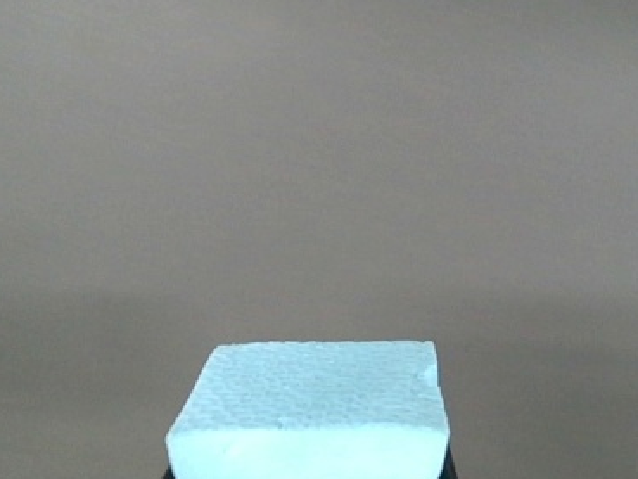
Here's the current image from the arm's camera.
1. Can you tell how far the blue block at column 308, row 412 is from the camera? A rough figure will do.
Its depth is about 14 centimeters.
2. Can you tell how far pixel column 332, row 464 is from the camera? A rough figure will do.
Its depth is about 13 centimeters.
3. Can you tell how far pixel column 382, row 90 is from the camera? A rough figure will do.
Its depth is about 39 centimeters.
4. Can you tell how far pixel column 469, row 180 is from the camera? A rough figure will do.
Its depth is about 39 centimeters.
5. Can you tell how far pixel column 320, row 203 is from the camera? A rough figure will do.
Its depth is about 40 centimeters.
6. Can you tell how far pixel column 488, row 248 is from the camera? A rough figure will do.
Its depth is about 40 centimeters.
